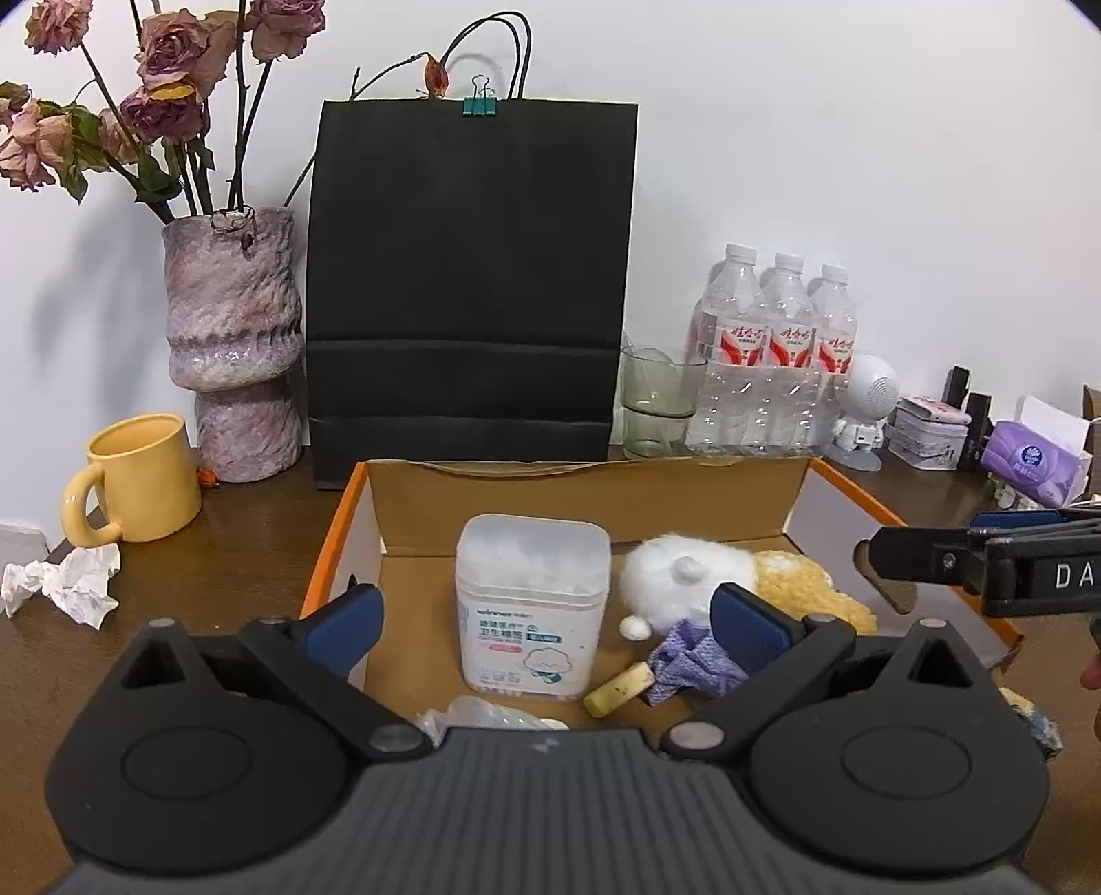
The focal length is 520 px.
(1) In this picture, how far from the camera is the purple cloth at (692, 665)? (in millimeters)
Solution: 212 millimeters.
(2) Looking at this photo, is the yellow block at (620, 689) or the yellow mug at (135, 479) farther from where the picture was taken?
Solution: The yellow mug.
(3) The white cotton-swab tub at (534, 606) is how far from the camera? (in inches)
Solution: 8.2 inches.
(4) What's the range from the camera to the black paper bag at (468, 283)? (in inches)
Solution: 14.8 inches.
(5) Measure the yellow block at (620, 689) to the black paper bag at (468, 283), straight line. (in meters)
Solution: 0.303 meters.
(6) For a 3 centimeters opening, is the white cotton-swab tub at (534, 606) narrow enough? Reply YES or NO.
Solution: NO.
